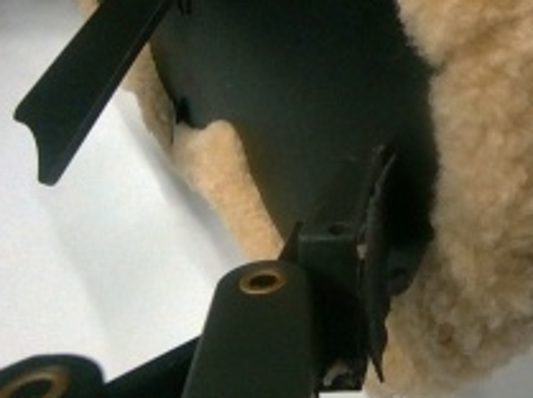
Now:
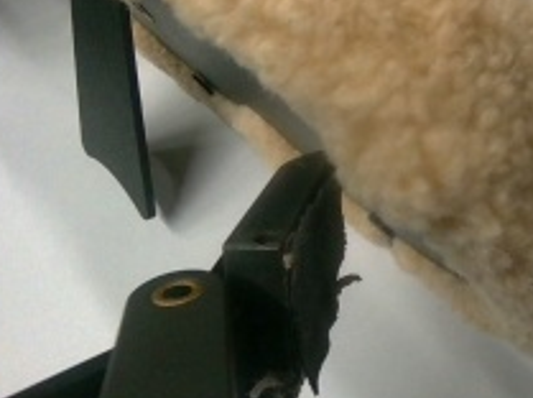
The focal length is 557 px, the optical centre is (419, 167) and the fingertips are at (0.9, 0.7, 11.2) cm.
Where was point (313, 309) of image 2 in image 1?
[375, 300]
